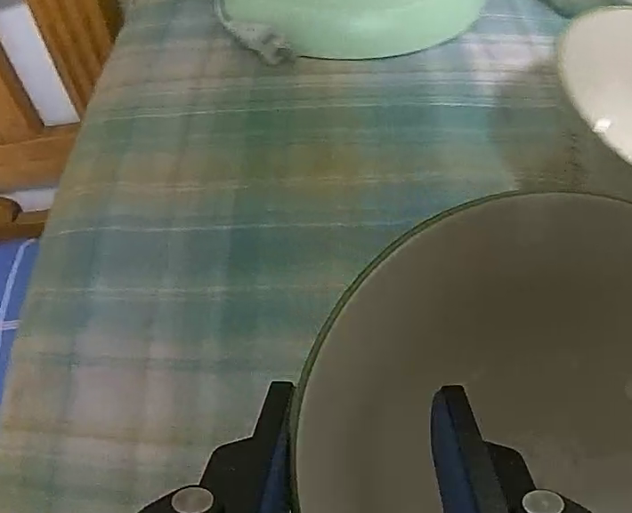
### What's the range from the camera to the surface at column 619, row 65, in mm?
203 mm

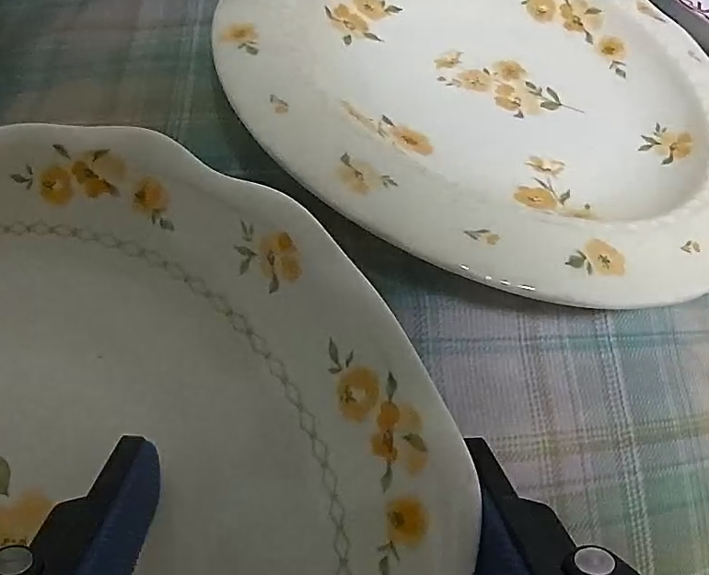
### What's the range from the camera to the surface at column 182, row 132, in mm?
176 mm

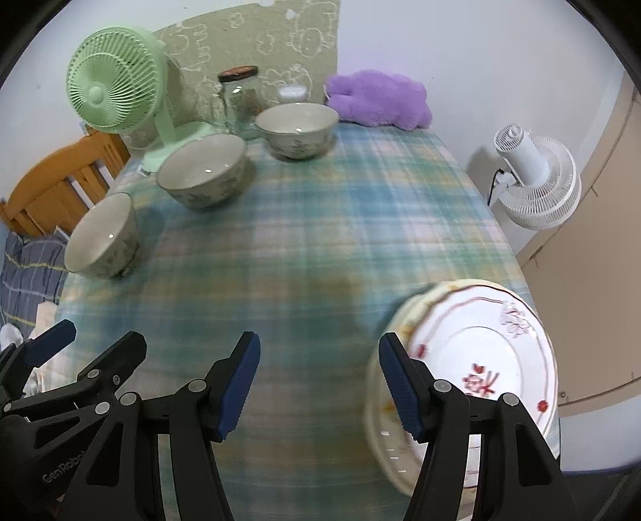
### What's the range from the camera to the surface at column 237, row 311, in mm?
234 mm

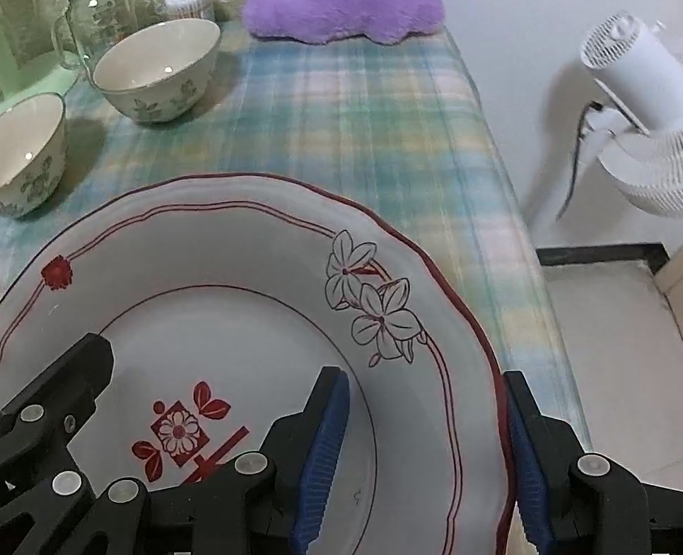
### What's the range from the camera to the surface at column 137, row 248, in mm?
139 mm

